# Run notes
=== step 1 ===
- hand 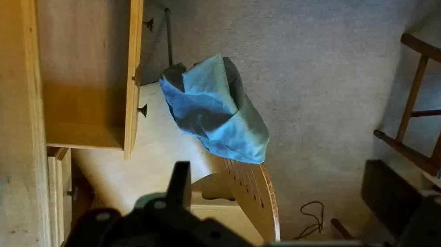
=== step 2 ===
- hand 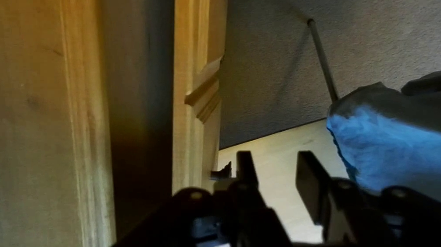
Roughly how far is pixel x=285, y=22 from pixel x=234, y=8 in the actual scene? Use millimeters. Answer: My estimate is 145 mm.
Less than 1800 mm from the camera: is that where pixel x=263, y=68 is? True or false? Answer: true
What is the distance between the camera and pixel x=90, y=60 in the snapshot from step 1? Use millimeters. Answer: Its depth is about 693 mm.
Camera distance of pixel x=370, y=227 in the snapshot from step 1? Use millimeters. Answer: Close to 1907 mm.
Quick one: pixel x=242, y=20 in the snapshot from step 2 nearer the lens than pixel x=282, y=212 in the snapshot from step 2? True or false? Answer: false
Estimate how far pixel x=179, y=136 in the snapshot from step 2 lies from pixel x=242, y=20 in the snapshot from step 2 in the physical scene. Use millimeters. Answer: Looks like 751 mm.
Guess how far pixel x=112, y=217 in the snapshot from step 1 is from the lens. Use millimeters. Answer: 106 mm.
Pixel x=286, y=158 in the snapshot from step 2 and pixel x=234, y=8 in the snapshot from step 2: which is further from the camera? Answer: Pixel x=234, y=8 in the snapshot from step 2.
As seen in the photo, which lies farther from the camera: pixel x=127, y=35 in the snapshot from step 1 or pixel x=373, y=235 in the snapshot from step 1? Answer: Probably pixel x=373, y=235 in the snapshot from step 1.
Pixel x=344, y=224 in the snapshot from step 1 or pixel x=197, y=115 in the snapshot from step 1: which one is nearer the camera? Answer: That would be pixel x=197, y=115 in the snapshot from step 1.
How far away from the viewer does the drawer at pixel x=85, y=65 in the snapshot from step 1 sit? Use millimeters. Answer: 695 mm, roughly.
